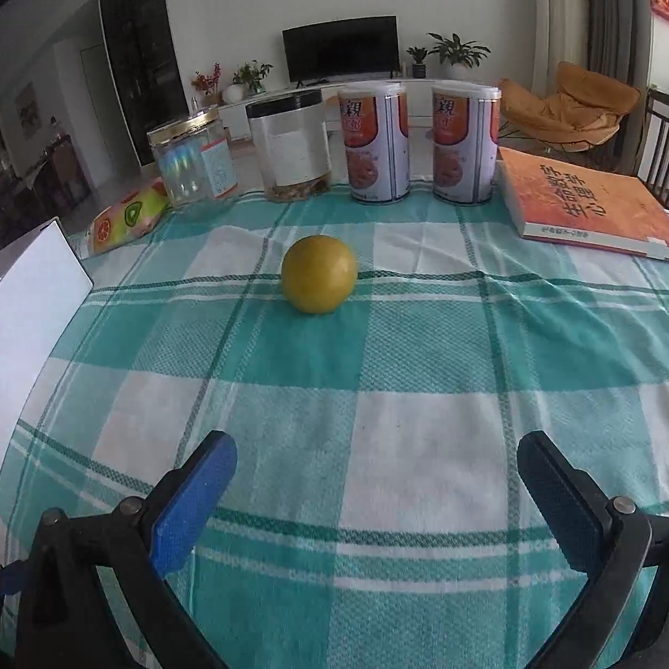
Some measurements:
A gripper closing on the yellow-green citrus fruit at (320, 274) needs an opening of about 4.9 centimeters.
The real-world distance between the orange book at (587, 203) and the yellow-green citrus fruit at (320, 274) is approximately 26.3 centimeters.
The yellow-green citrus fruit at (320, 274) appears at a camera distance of 19.4 centimeters.
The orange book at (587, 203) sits 25.7 centimeters from the camera.
